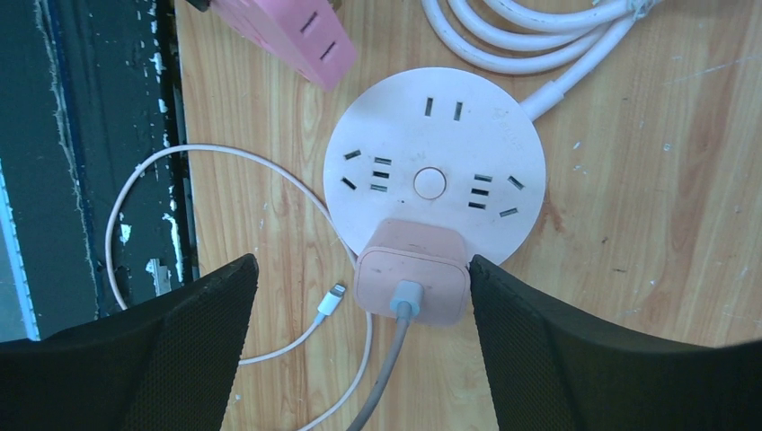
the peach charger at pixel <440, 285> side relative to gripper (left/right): right
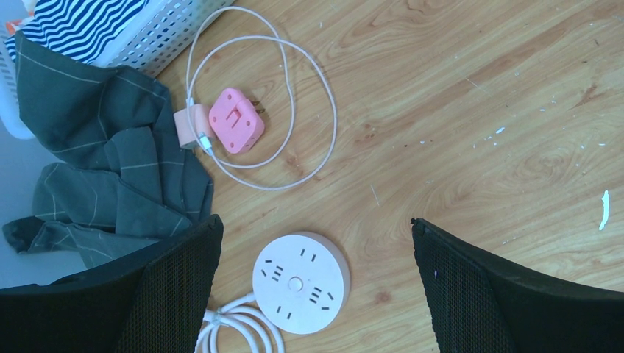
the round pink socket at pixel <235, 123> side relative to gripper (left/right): left
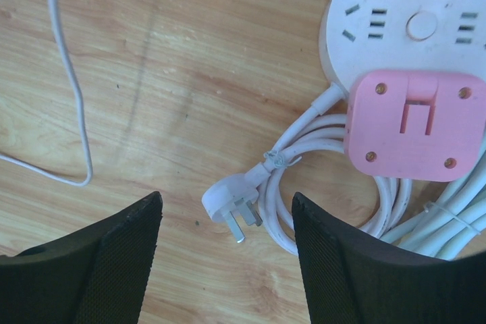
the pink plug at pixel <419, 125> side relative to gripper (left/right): right
